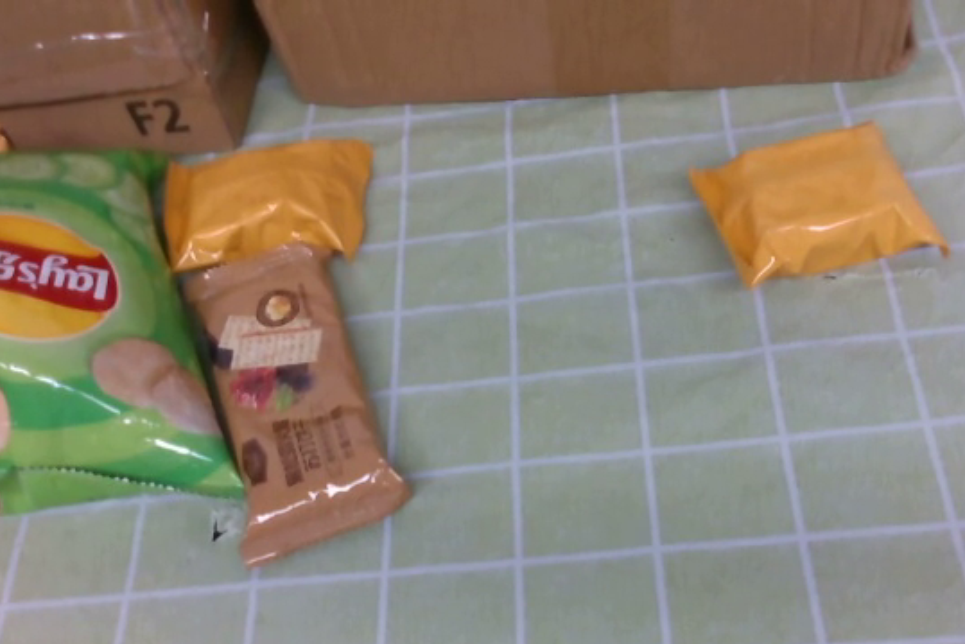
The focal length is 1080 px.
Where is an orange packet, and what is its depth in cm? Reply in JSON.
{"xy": [817, 198], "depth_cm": 41.4}
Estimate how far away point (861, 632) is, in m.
0.35
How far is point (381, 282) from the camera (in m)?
0.46
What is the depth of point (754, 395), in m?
0.40
